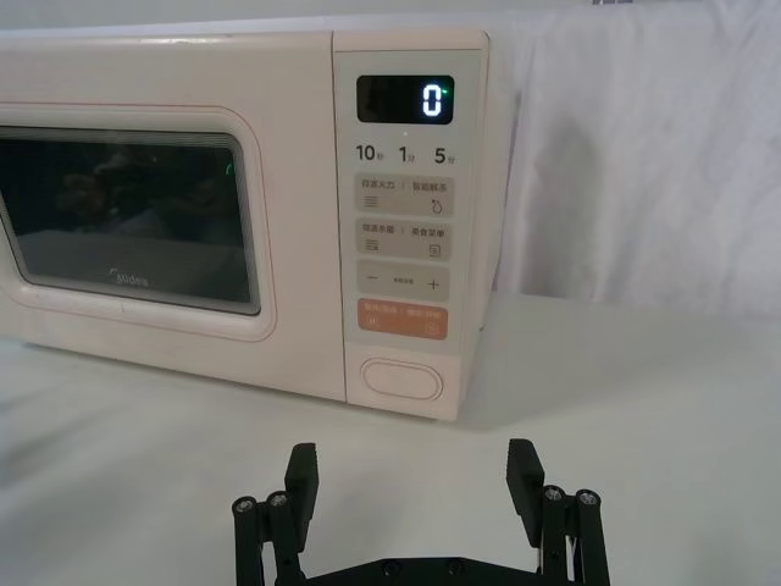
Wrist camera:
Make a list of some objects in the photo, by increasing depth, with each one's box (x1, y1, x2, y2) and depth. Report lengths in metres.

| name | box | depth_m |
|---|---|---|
| pink microwave oven | [0, 27, 514, 419] | 0.294 |
| white curtain | [497, 0, 781, 319] | 0.544 |

